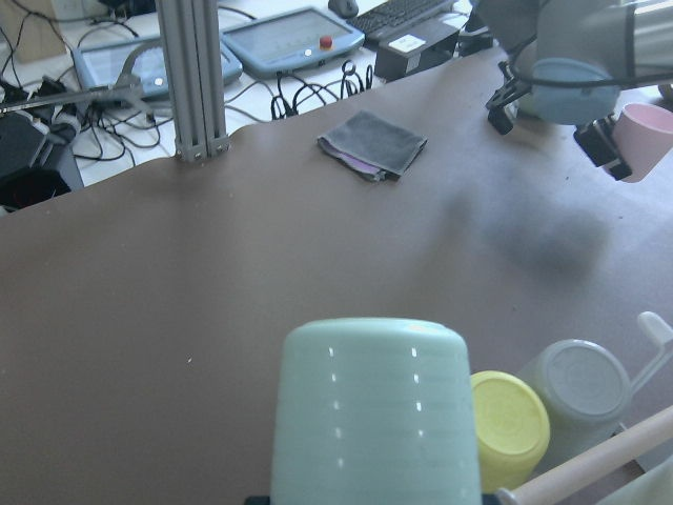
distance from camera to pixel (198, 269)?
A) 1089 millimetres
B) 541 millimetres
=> B) 541 millimetres
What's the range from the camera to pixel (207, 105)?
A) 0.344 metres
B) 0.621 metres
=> B) 0.621 metres
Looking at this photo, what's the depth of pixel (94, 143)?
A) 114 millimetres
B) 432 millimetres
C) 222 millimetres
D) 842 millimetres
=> D) 842 millimetres
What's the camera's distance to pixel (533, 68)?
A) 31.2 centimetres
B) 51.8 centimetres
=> B) 51.8 centimetres
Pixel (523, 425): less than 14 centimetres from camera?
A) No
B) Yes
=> A) No
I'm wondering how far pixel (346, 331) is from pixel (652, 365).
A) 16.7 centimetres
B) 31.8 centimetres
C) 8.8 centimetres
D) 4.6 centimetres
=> B) 31.8 centimetres
